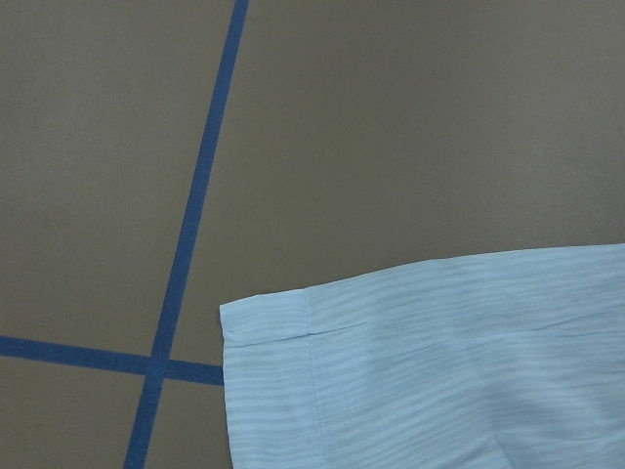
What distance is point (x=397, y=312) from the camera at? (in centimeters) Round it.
26 cm

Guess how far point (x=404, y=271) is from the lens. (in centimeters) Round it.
27 cm

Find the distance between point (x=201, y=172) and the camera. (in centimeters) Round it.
28 cm

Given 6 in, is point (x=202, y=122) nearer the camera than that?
no

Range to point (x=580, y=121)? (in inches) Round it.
12 in

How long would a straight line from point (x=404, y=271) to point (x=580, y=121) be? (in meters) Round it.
0.17 m

